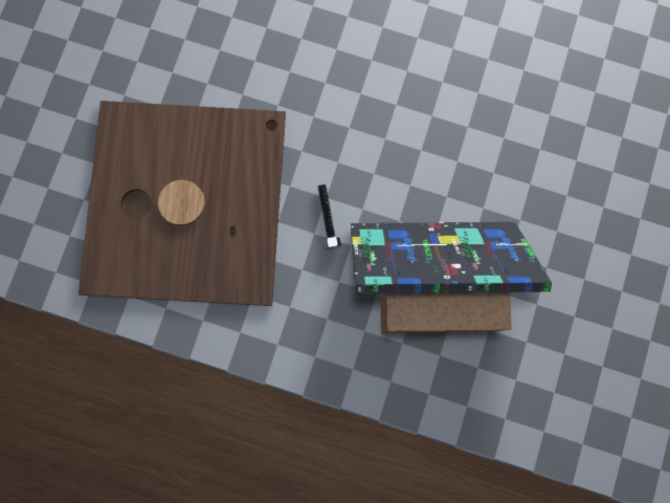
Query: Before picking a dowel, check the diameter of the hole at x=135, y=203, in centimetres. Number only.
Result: 3
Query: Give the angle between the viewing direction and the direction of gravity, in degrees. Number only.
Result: 8
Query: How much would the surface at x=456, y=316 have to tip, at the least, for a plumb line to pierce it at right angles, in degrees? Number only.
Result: 0
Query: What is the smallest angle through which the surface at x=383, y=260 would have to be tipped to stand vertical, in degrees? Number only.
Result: 36
